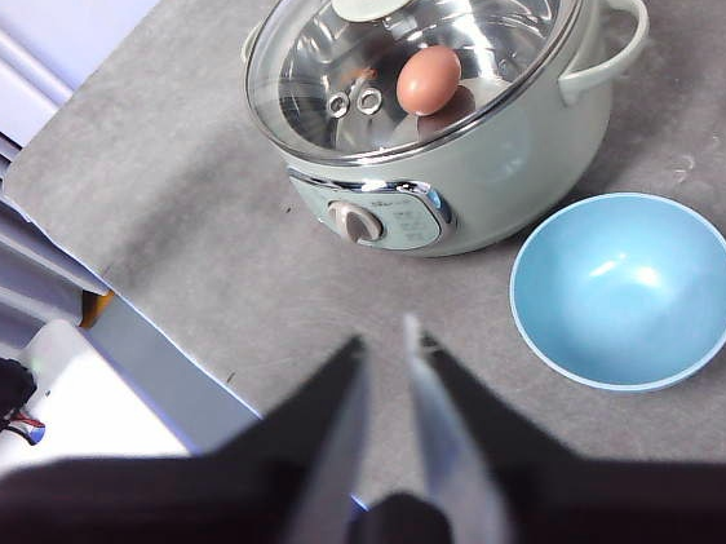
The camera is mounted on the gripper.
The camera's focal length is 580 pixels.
<question>distance camera the point near [627, 290]
[mm] Format: JSON</question>
<answer>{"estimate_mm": 366}</answer>
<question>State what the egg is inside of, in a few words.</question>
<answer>the pale green pot</answer>
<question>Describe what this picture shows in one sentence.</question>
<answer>A gripper reaches over a grey tabletop holding a pale green electric pot with a brown egg inside and an empty light blue bowl beside it.</answer>
<question>how much left or right till im lined up with the brown egg near [430, 79]
[mm] Format: JSON Count right as positive.</question>
<answer>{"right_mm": 29}</answer>
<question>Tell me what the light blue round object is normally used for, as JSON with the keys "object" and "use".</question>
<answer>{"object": "bowl", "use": "holding food or liquid"}</answer>
